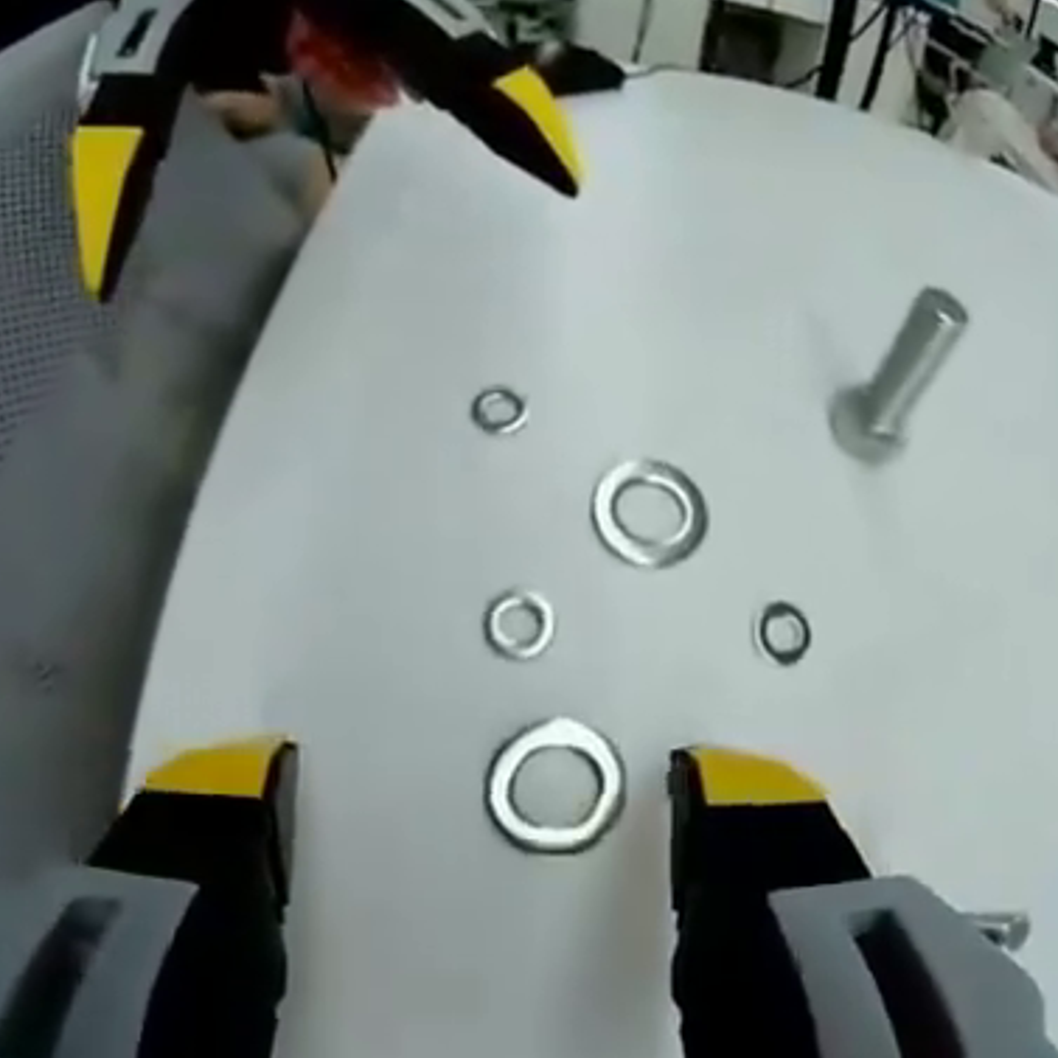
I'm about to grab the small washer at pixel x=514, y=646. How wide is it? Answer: roughly 1.9 centimeters
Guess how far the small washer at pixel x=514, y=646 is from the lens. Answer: roughly 15.8 centimeters
